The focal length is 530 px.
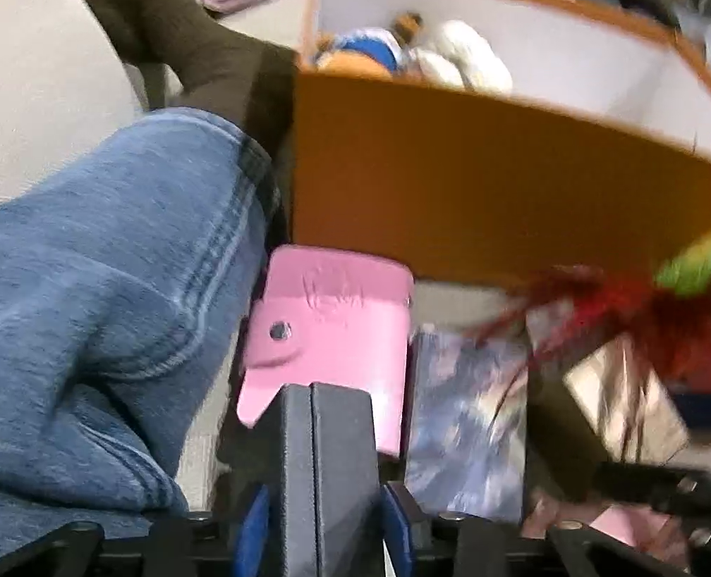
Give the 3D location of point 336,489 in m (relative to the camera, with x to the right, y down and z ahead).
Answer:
(-0.005, 0.059, 0.147)

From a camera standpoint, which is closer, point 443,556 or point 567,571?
point 567,571

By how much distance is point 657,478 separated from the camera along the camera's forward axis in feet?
0.503

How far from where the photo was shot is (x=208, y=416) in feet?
0.814

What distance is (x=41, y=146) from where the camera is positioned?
0.281 meters

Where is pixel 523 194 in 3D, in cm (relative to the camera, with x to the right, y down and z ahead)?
(8.1, -4.7, 24.5)

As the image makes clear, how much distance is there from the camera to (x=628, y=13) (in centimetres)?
65.2

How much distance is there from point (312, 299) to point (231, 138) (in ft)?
0.326

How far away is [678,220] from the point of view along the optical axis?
24.0 centimetres

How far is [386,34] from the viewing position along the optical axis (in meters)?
0.373

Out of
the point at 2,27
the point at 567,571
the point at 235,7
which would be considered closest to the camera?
the point at 567,571

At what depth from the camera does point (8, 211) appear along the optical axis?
168 mm

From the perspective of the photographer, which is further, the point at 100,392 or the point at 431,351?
the point at 431,351

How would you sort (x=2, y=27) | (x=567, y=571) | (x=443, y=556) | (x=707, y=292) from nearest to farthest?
(x=567, y=571) → (x=443, y=556) → (x=707, y=292) → (x=2, y=27)

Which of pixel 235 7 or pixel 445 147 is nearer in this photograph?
pixel 445 147

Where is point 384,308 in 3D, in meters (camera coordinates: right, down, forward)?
(0.015, 0.010, 0.264)

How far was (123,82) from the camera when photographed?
1.273ft

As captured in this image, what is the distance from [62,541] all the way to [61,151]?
0.967 ft

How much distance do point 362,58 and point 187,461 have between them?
0.908 feet

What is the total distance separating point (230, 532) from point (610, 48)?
0.448 m

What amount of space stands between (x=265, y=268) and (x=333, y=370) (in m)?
0.071

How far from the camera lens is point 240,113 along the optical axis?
0.329m

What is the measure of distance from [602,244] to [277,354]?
0.179 m
